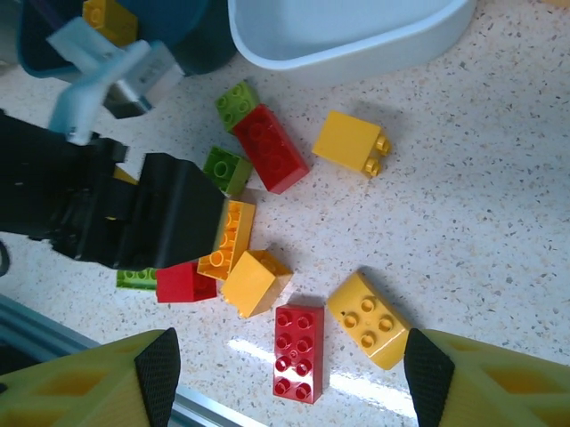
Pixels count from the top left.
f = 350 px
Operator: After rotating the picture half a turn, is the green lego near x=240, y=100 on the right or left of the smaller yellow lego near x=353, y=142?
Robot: right
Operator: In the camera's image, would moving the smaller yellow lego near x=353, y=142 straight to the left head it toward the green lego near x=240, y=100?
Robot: yes
